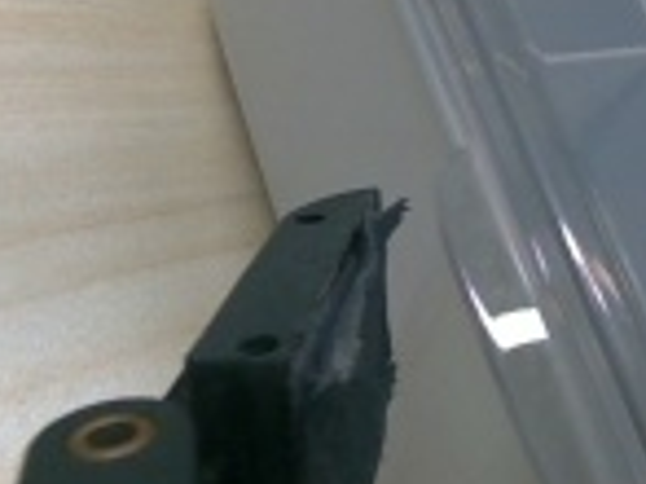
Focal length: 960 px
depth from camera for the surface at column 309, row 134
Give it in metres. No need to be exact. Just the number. 0.16
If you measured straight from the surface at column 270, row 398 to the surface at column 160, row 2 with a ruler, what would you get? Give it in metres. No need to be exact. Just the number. 0.14
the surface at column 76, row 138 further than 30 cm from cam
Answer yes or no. no
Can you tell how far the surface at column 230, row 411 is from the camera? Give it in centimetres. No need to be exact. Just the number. 7
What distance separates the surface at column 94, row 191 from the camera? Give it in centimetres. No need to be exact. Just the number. 18
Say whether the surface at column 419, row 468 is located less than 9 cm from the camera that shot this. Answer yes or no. no
